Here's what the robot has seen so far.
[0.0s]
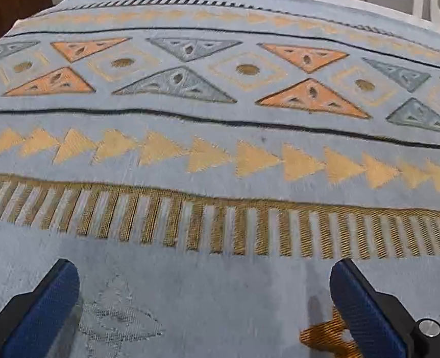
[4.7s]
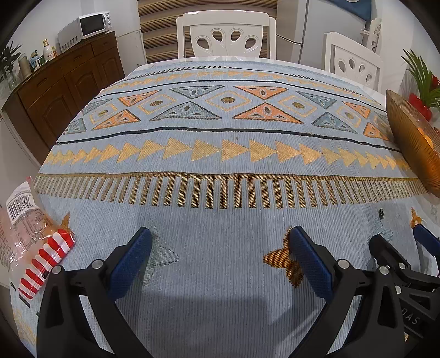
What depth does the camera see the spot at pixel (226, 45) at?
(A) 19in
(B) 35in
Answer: A
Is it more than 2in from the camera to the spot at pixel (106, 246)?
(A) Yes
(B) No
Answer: A
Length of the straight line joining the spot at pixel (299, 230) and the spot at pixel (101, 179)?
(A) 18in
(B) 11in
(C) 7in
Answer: C
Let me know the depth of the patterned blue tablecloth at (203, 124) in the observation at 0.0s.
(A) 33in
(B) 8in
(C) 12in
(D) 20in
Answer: B
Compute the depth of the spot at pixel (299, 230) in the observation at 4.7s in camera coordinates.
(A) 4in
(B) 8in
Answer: A
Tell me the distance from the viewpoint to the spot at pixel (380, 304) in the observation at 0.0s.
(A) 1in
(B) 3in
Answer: B
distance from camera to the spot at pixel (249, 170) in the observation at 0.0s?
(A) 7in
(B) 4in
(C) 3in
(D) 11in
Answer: A
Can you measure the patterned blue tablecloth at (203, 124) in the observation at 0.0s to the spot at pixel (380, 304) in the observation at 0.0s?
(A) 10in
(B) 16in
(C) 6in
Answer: C
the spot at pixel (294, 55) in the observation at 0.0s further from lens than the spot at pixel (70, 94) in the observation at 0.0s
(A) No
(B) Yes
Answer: B
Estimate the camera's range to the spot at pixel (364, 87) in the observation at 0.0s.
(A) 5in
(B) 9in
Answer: B
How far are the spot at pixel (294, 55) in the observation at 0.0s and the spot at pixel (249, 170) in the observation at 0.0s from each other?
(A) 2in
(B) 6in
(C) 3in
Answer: B
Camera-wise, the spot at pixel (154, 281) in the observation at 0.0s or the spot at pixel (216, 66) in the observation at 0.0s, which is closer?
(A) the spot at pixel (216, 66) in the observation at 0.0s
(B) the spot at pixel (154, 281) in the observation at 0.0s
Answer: B
